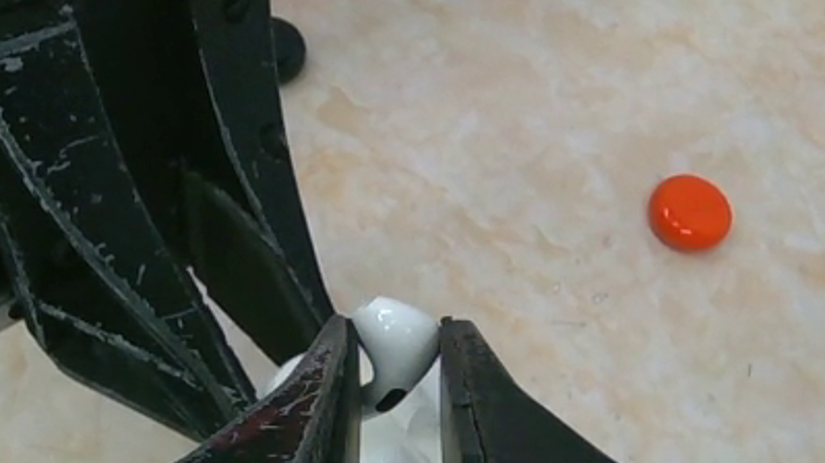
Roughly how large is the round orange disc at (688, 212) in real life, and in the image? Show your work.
Physical size ≈ 4.8 cm
Edges: (650, 212), (730, 212)
Size in the image = 730 - 650 = 80 px
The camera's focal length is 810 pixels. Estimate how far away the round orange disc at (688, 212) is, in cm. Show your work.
Depth = focal length · physical size / size in the image = 810 · 4.8 / 80 = 48.6 cm
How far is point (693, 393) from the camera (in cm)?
43.5
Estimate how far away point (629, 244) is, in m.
0.48
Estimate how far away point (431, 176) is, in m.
0.48
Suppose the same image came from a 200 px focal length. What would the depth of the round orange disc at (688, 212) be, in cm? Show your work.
Depth = focal length · physical size / size in the image = 200 · 4.8 / 80 = 12.0 cm
